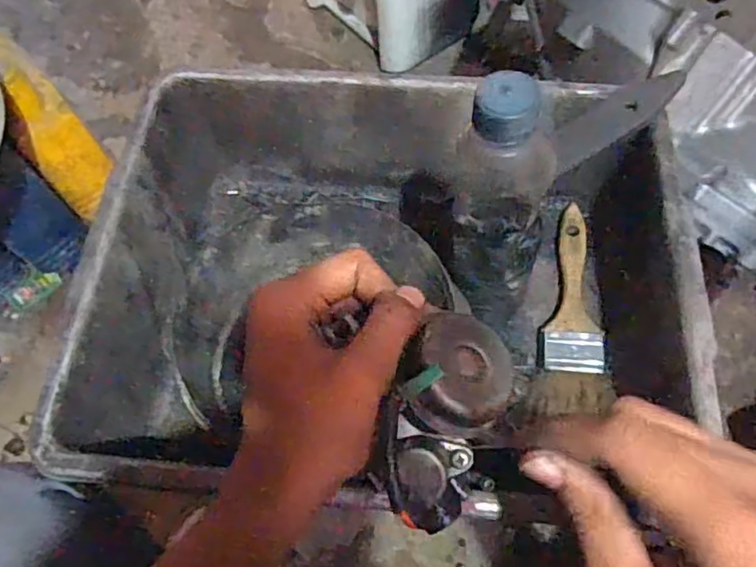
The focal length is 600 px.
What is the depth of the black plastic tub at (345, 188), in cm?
44.6
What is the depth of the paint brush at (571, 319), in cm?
48.0
